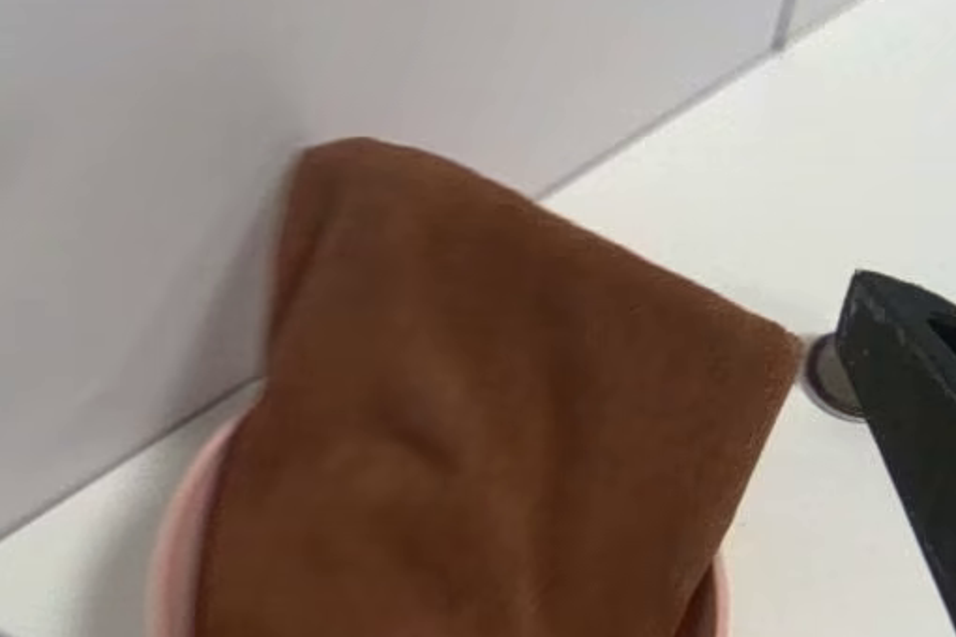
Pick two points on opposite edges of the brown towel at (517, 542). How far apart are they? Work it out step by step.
Physical span ≈ 13.2 cm
Edges: (242, 422), (680, 614)
Span in the image = √((680 − 242)² + (614 − 422)²) = 478 px
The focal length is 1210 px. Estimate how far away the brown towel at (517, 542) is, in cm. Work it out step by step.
Distance = focal length × physical span / span in the image = 1210 × 13.2 / 478 = 33.4 cm
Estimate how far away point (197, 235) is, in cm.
37.1
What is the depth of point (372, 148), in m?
0.351
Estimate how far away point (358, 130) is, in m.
0.380
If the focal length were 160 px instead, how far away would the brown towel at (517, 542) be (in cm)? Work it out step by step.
Distance = focal length × physical span / span in the image = 160 × 13.2 / 478 = 4.4 cm
